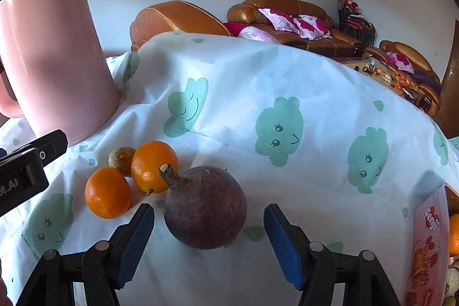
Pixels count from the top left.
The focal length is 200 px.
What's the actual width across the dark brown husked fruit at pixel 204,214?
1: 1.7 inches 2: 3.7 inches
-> 1
